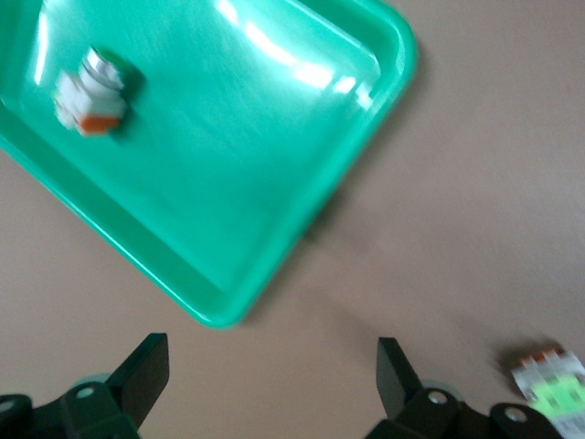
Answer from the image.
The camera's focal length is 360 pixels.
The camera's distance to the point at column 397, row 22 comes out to 0.190 meters.
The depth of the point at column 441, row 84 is 0.214 meters.
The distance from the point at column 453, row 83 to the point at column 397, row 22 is 0.052 meters.
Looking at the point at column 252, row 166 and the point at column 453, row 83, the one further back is the point at column 252, row 166.
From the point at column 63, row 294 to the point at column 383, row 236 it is 0.333 meters.
